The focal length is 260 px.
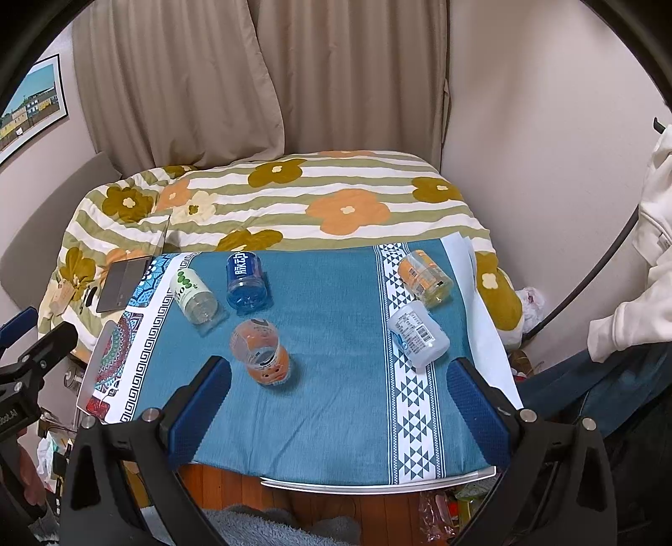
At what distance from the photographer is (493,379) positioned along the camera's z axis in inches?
10.01

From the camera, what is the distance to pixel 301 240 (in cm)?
79.2

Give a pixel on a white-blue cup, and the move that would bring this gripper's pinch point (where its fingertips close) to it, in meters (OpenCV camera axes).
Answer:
(417,336), offset (0.098, 0.026, 0.171)

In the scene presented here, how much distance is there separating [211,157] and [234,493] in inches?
68.02

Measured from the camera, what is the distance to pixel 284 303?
1.345 ft

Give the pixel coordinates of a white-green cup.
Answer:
(191, 292)

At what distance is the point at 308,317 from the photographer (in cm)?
39.1

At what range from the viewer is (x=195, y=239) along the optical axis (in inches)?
33.14

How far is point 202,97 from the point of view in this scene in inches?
37.72

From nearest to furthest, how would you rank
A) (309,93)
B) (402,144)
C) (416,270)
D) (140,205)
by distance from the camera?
(416,270), (140,205), (309,93), (402,144)

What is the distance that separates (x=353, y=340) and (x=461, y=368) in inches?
10.74

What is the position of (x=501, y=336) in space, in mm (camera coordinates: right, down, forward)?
(395, 122, 519)

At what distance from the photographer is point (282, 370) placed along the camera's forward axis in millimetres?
302

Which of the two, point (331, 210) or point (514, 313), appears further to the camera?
point (331, 210)

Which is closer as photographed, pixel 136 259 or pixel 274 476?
pixel 274 476

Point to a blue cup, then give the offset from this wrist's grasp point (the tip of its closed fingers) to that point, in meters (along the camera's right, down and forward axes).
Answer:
(246,283), offset (-0.134, -0.039, 0.235)

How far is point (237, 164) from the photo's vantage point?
1179 millimetres

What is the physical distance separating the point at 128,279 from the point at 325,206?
0.79 meters

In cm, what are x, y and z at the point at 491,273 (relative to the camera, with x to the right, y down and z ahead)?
(38.8, -3.1, 56.2)

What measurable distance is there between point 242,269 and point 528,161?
93.1cm
